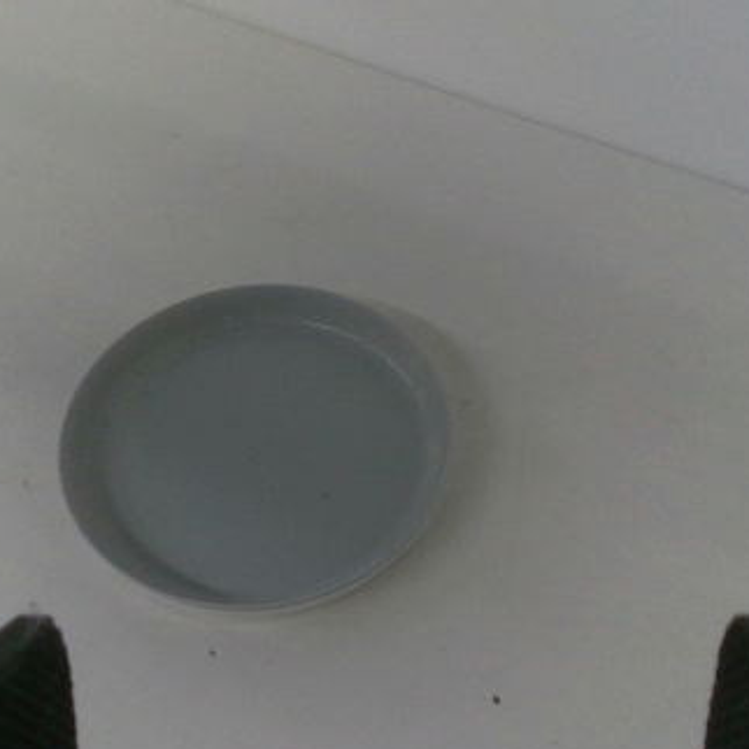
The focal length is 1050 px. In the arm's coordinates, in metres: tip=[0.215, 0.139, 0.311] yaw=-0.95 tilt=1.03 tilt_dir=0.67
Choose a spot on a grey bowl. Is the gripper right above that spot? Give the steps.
Grey bowl: at (259, 440)
Where the gripper would land: below the picture
Error right in the picture ≈ -0.066 m
Error up in the picture ≈ 0.260 m
Picture right, in the arm's axes = (cos(yaw), sin(yaw)) = (cos(-0.95), sin(-0.95)) = (0.582, -0.813)
Picture up, in the arm's axes = (-sin(yaw), cos(yaw)) = (0.813, 0.582)
Move = error right × picture right + error up × picture up = -0.066 × (0.582, -0.813) + 0.260 × (0.813, 0.582) = (0.173, 0.205) m
Goal = tip + move = (0.215, 0.139) + (0.173, 0.205) = (0.388, 0.344) m
Distance to move = √(0.173² + 0.205²) = 0.268 m
Lined up (within 0.02 m)? 0.268 ≥ 0.02, so no
